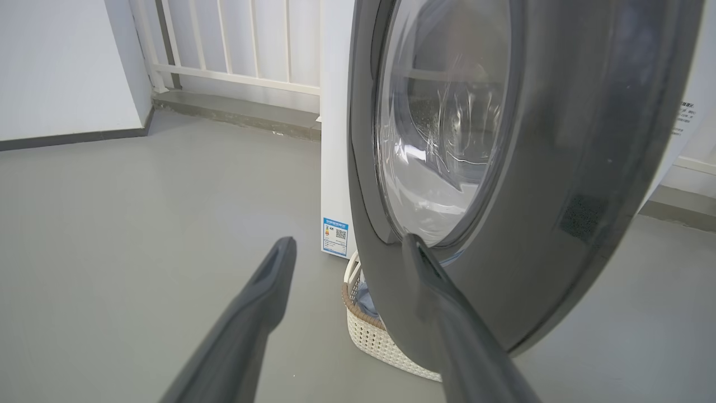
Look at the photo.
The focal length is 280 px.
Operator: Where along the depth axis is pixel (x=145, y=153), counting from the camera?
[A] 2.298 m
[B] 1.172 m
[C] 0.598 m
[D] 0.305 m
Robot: [B] 1.172 m
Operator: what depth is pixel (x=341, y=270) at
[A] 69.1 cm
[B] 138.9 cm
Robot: [A] 69.1 cm
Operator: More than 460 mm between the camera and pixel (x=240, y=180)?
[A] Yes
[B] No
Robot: [A] Yes
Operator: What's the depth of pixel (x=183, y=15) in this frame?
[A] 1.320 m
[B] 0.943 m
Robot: [A] 1.320 m
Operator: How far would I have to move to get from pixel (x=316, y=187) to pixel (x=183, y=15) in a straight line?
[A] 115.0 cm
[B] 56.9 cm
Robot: [A] 115.0 cm
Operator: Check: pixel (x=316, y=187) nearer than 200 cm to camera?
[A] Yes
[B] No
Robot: [A] Yes
